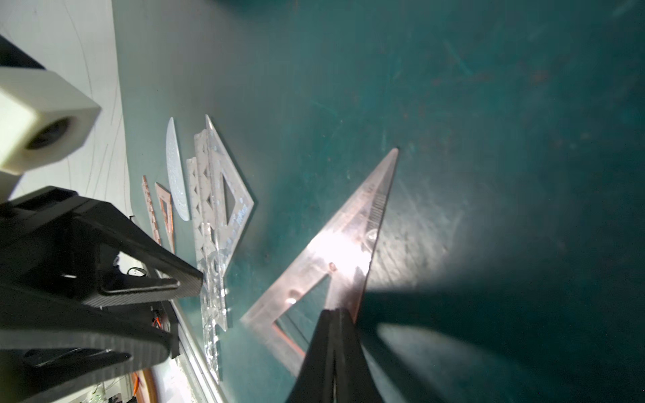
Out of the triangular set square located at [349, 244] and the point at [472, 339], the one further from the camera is the triangular set square located at [349, 244].
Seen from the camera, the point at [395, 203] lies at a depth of 8.1 cm.
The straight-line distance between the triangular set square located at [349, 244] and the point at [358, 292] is 1.9 cm.
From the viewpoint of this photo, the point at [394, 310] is 8.4 cm away.
